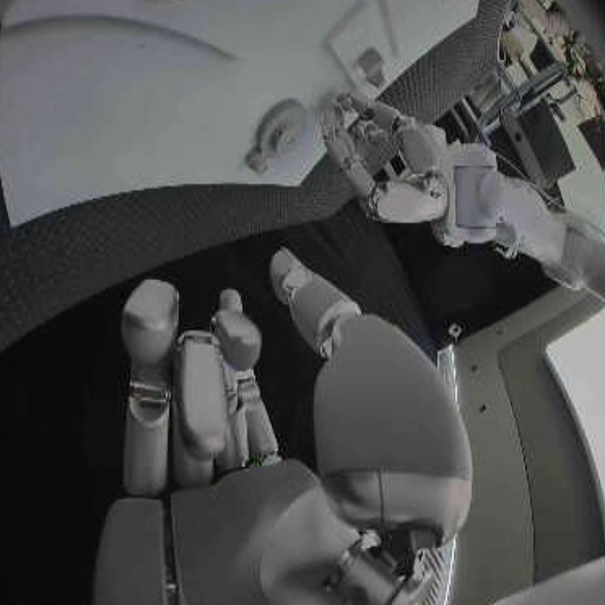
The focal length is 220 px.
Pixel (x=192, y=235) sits 11.0 in from the camera.
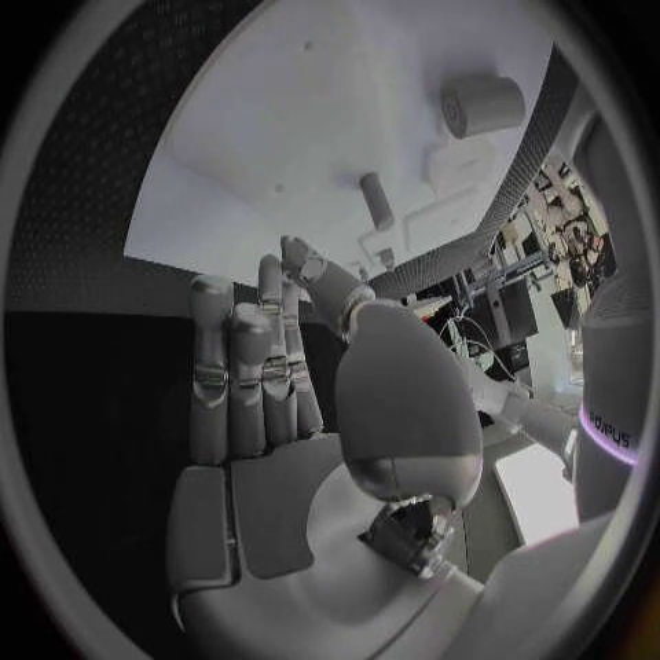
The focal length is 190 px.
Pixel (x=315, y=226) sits 6.9 in from the camera.
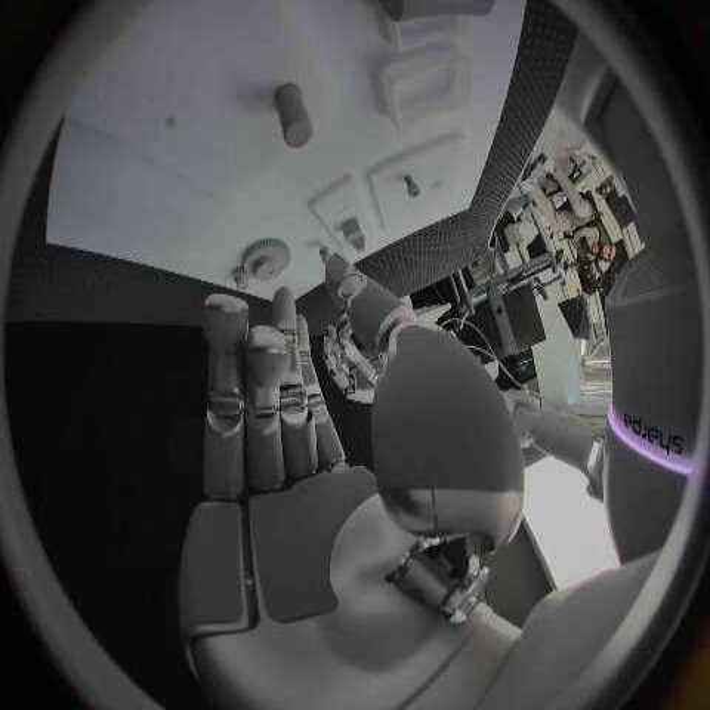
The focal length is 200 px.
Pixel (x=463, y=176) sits 8.2 in from the camera.
